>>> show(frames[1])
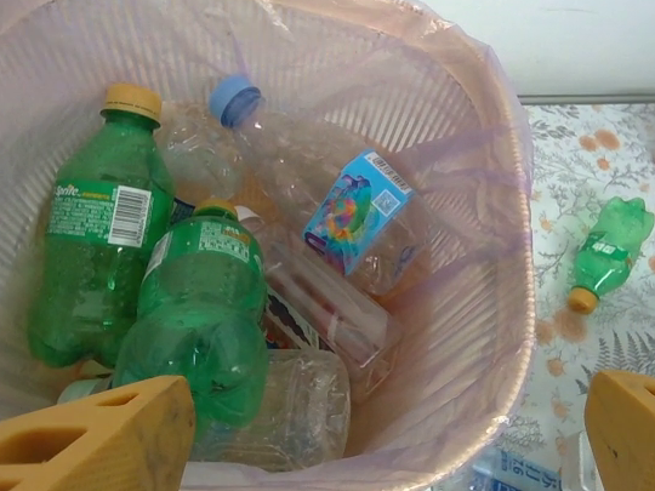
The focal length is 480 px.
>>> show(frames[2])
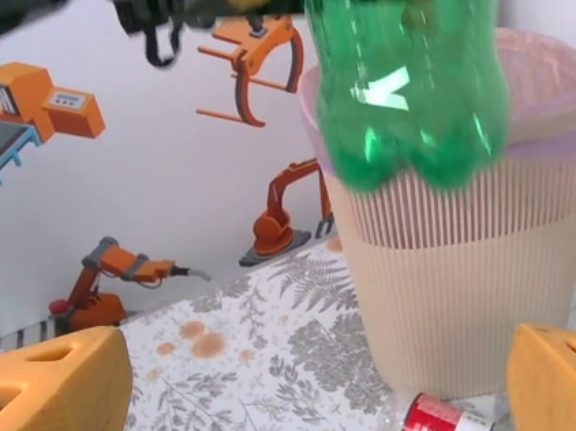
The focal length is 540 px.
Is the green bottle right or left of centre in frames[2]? right
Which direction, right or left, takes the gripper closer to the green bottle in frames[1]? left
